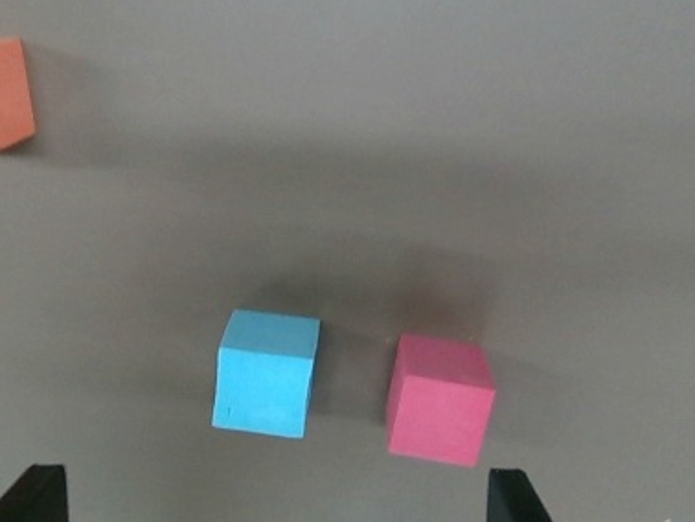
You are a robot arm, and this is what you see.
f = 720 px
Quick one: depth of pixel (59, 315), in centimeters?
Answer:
51.4 cm
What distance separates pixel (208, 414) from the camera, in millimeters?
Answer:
542 mm
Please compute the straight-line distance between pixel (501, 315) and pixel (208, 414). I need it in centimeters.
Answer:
22.8 cm
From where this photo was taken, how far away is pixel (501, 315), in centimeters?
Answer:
50.6 cm
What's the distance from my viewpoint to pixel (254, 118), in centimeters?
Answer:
45.9 cm
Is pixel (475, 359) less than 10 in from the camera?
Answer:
no
